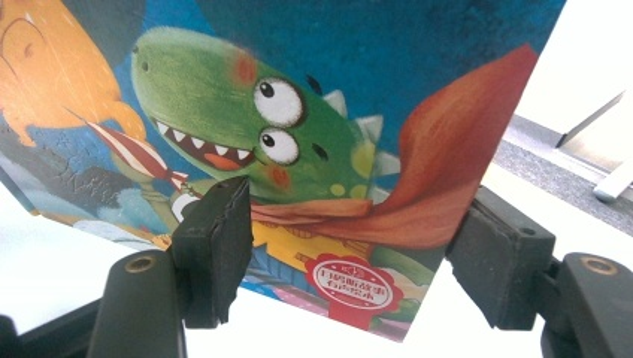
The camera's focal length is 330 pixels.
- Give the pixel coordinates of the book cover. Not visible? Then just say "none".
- (x=336, y=112)
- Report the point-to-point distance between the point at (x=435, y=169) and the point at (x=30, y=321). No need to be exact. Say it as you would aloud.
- Eleven inches
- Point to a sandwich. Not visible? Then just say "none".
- none
